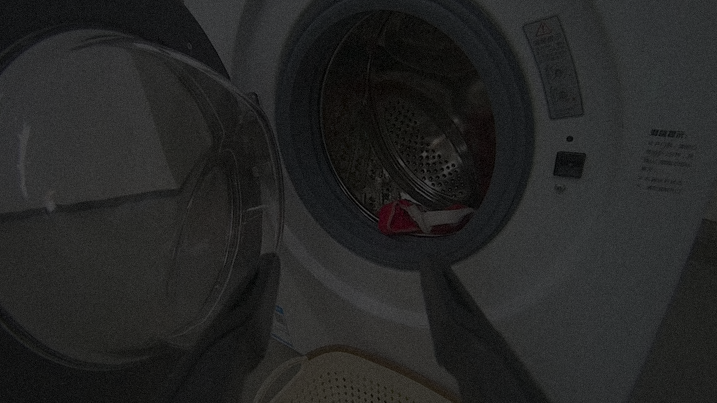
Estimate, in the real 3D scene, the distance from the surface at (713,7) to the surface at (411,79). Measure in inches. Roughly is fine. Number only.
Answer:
23
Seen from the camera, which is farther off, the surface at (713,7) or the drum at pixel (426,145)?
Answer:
drum at pixel (426,145)
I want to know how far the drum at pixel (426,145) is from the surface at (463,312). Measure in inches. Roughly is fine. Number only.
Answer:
30
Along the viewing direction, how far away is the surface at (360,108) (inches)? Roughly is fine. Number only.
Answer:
33
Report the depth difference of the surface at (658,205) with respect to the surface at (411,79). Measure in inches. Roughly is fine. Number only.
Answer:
-20
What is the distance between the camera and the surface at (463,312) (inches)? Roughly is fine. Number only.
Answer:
3
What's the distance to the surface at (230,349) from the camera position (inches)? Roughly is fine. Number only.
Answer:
3
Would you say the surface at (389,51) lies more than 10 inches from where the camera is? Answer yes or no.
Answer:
yes
